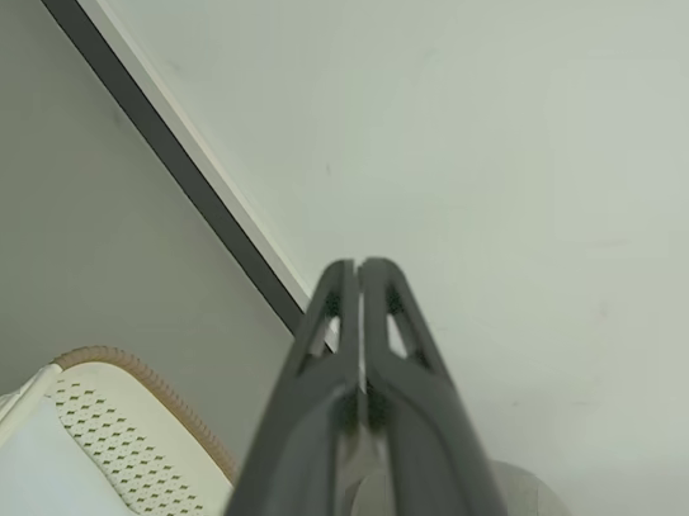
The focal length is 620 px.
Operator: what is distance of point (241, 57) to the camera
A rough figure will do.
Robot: about 72 cm
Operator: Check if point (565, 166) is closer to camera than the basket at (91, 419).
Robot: no
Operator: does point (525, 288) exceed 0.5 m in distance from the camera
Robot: yes
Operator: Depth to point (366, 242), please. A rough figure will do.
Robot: about 84 cm
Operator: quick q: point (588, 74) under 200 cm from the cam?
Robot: yes
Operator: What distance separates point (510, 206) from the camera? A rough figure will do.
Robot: about 77 cm
